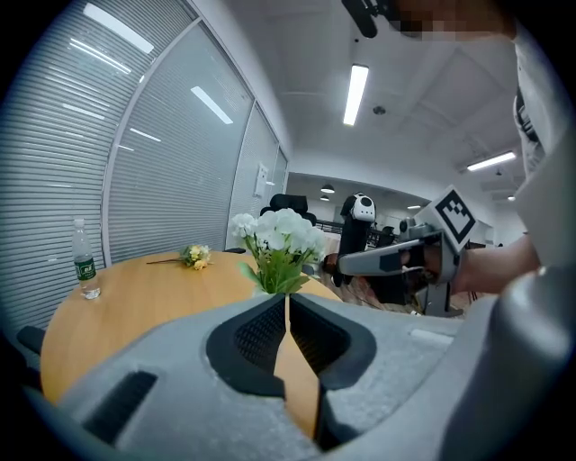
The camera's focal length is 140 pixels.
Q1. At which pixel can you see any white flowers, and how far away, in m? Not visible? Then just say missing.
A1. (280,237), 0.15 m

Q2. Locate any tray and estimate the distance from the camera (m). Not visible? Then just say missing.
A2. missing

